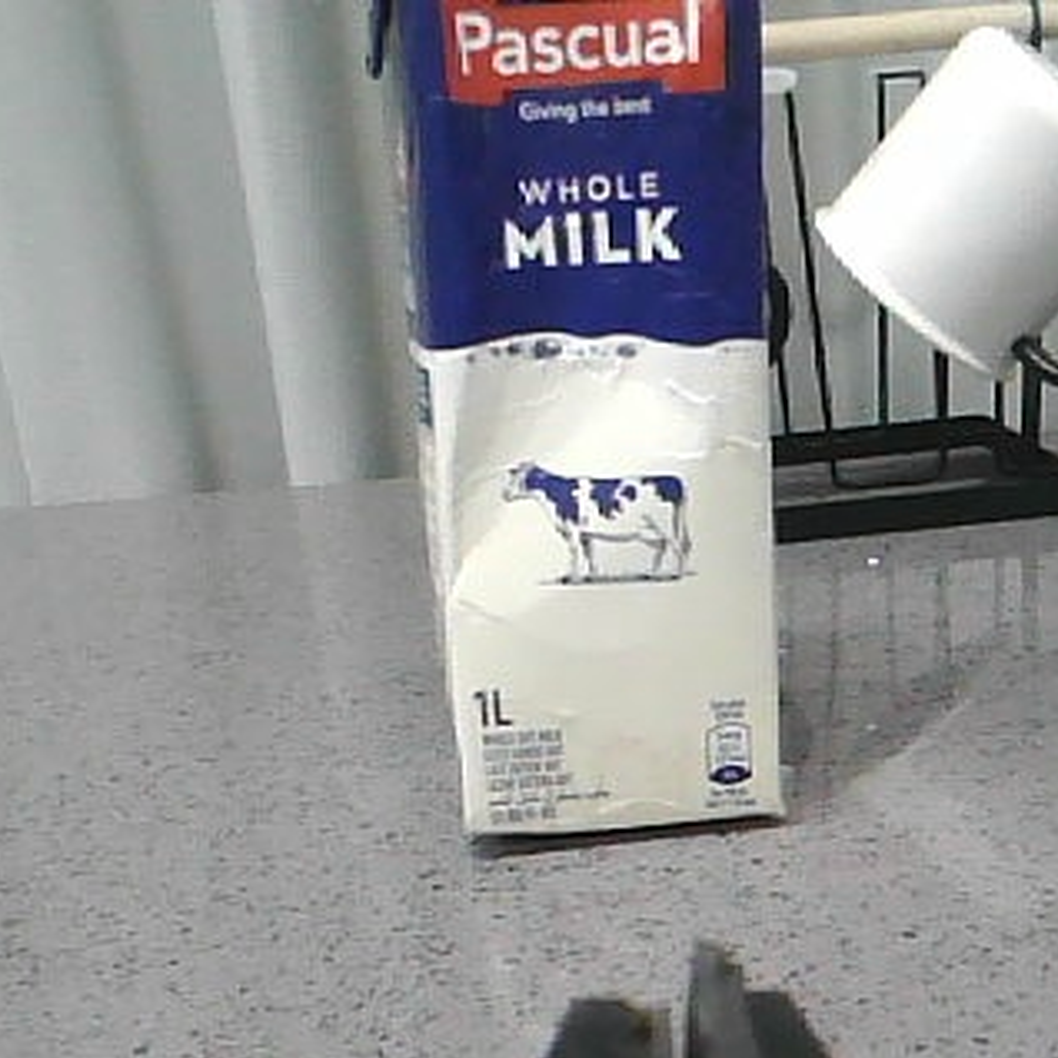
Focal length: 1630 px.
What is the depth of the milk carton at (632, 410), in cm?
33.9
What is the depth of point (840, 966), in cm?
31.3
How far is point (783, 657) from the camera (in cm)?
48.3
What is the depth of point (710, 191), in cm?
32.4
